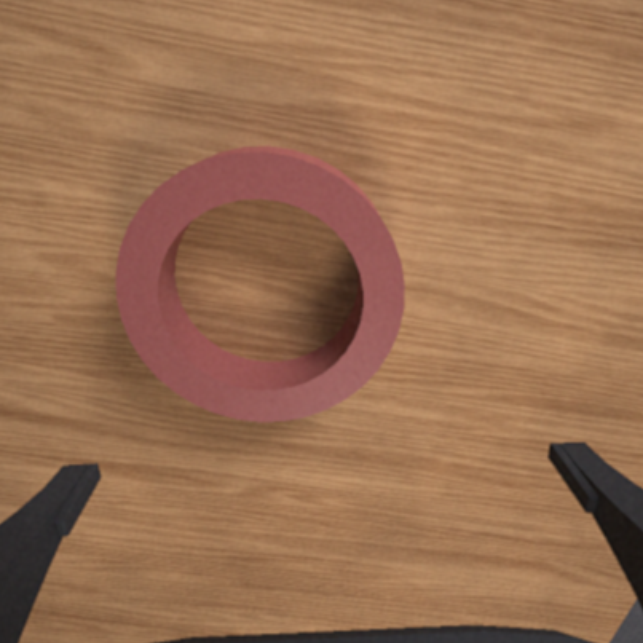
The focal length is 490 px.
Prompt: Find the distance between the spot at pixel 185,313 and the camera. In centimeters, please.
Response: 21 cm.

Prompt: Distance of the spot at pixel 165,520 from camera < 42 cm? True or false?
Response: True.

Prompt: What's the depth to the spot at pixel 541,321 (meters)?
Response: 0.21 m.

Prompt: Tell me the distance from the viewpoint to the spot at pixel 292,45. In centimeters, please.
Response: 17 cm.

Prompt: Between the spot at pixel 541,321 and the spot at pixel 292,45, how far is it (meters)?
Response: 0.15 m.

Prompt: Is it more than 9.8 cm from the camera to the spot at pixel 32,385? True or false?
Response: True.

